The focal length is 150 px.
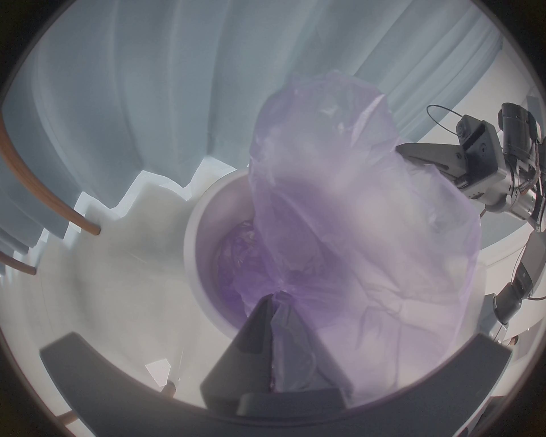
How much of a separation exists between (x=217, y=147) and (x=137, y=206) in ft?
0.910

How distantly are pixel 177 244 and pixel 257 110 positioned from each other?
358mm

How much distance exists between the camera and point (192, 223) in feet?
0.427

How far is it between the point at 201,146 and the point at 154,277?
346 mm

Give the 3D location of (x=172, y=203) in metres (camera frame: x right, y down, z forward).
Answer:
(-0.275, -0.041, 0.355)

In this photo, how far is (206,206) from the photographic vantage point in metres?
0.144

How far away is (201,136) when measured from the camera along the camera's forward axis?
0.318 metres

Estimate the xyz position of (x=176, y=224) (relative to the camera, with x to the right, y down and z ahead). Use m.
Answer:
(-0.251, 0.015, 0.339)

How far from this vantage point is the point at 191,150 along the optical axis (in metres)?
0.300

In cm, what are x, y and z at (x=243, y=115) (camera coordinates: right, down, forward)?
(-6.6, -22.6, 28.2)

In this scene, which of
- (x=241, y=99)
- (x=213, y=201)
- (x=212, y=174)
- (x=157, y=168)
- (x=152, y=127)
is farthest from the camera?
(x=212, y=174)

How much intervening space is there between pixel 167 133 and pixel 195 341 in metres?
0.428

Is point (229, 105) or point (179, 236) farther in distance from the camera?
point (179, 236)

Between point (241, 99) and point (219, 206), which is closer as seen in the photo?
point (219, 206)

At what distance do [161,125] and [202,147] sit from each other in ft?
0.519

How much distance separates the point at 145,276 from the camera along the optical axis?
0.857 ft

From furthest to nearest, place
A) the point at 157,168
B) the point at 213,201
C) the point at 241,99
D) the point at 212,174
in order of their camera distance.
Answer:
the point at 212,174 > the point at 157,168 > the point at 241,99 > the point at 213,201

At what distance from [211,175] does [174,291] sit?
340 mm

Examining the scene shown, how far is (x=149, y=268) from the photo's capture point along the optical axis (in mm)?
272

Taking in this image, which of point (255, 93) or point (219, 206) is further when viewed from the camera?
point (255, 93)

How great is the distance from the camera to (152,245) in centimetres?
29.6

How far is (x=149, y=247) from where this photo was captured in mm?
291

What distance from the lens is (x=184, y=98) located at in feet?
0.584
